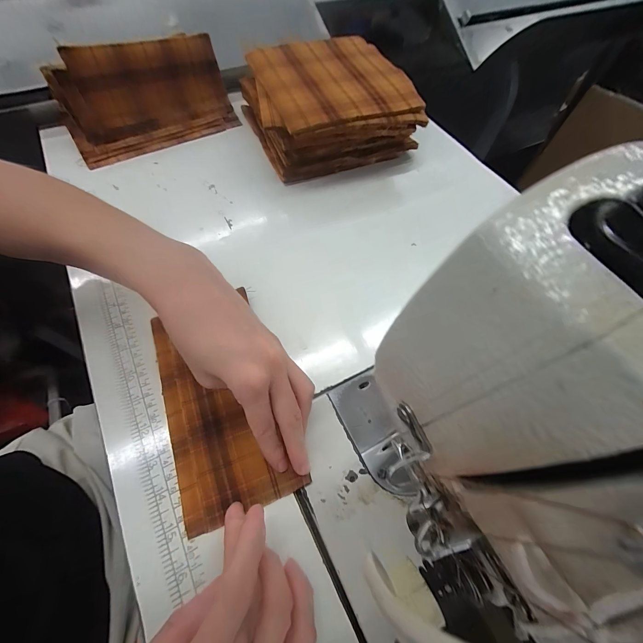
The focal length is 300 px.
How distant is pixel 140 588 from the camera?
189 mm

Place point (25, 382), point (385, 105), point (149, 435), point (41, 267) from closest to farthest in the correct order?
point (149, 435), point (385, 105), point (41, 267), point (25, 382)

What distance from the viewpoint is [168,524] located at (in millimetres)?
205

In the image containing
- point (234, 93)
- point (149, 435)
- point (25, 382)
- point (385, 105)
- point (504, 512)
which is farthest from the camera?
point (25, 382)

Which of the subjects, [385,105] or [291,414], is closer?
[291,414]

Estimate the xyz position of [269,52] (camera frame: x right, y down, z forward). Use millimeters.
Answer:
(-71, -368, 404)

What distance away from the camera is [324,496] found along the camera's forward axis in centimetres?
21.7

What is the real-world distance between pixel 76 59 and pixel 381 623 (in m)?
0.619

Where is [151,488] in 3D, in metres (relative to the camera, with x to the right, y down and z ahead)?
(-0.123, 0.121, 0.215)

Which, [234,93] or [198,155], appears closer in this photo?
[198,155]

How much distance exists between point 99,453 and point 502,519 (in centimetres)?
42.0

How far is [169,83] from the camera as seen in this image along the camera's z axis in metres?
0.410

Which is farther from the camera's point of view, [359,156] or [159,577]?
[359,156]

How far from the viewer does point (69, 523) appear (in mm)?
361

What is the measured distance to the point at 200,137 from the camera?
0.427 m

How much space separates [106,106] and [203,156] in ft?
0.430

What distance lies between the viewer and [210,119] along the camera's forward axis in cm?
44.6

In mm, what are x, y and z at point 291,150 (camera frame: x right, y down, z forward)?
(-36, -203, 352)

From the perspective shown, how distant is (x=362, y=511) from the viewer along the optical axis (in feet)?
0.695

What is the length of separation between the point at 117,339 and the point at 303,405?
18.7cm

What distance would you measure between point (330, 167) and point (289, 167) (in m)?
0.055

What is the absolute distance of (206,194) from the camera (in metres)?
0.374

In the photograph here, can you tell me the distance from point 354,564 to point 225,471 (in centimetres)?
11.0
